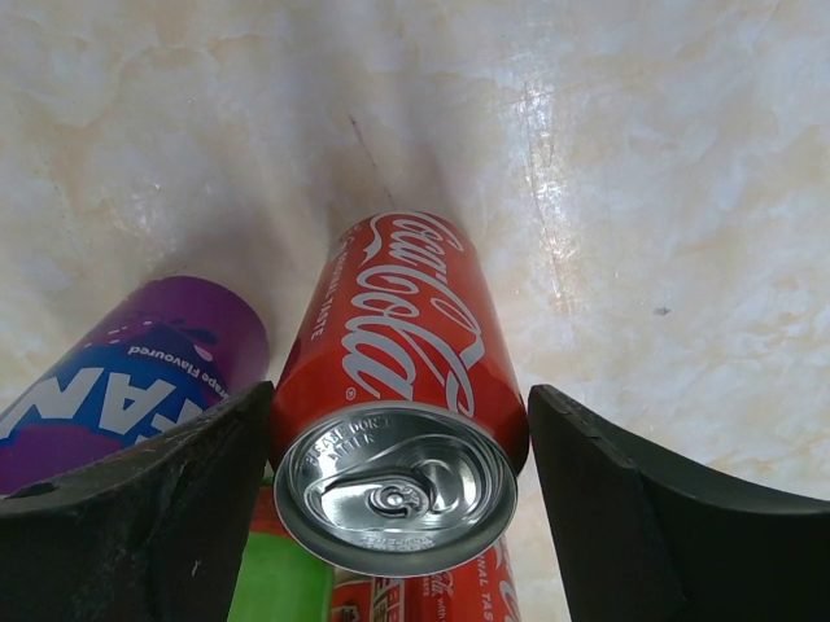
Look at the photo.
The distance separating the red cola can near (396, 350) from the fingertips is 39 mm.
